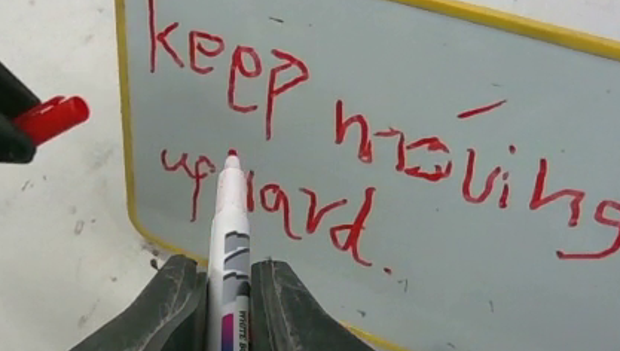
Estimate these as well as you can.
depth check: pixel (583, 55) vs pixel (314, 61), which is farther I'd go with pixel (314, 61).
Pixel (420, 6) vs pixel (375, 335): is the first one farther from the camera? nope
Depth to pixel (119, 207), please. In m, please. The depth is 0.465 meters.
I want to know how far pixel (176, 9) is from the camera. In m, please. 0.322 meters from the camera.
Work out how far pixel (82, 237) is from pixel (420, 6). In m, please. Somewhere around 0.302 meters.
